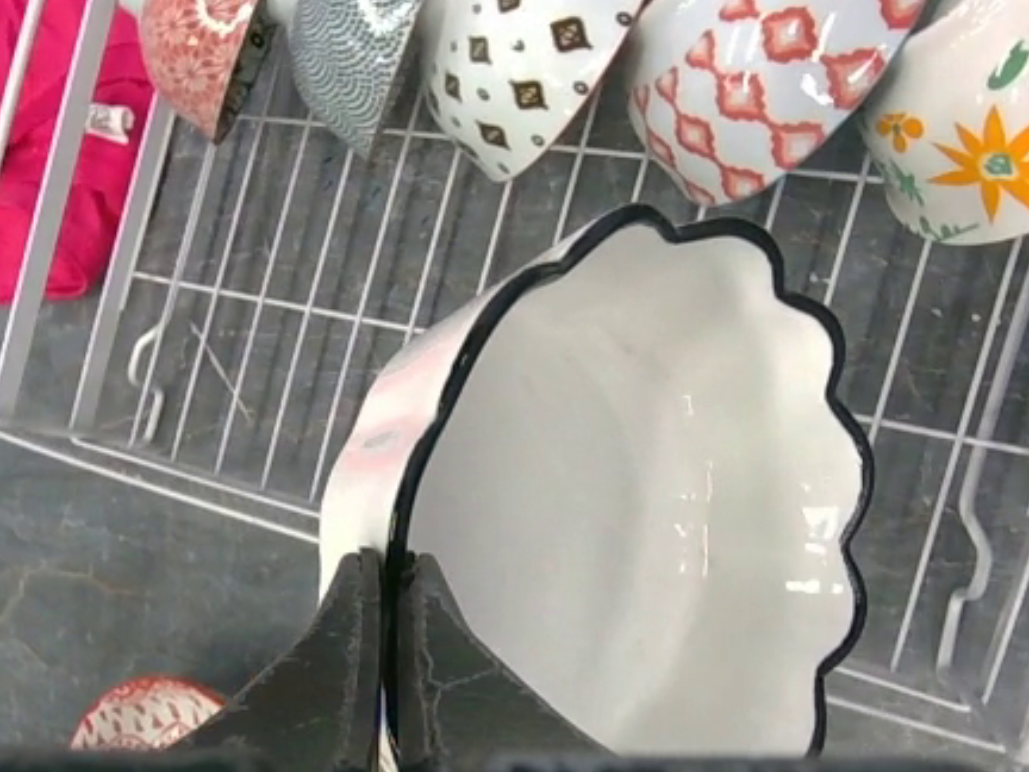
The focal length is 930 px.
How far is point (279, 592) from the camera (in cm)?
46.8
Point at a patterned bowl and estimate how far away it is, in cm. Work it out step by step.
Position in the image: (772, 29)
Edge pixels: (632, 54), (894, 54)
Size in pixels = 894 - 632 = 262 px
Real size ≈ 7.7 cm
Depth = focal length × real size / size in pixels = 930 × 7.7 / 262 = 27.3 cm
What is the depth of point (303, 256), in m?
0.472
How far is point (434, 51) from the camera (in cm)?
32.1
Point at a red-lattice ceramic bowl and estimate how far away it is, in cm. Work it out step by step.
Position in the image: (206, 29)
Edge pixels: (144, 9), (271, 26)
Size in pixels = √((271 - 144)² + (26 - 9)²) = 128 px
Real size ≈ 5.0 cm
Depth = focal length × real size / size in pixels = 930 × 5.0 / 128 = 36.3 cm
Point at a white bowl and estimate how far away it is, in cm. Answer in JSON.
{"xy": [620, 446], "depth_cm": 20.9}
